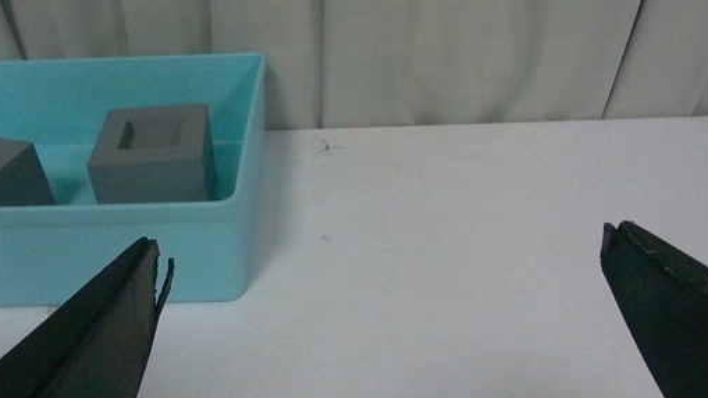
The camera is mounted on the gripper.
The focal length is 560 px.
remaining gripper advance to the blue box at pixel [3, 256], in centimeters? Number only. 20.5
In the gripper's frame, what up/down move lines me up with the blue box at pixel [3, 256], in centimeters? 20.4 down
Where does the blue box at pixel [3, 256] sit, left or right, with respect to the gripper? left
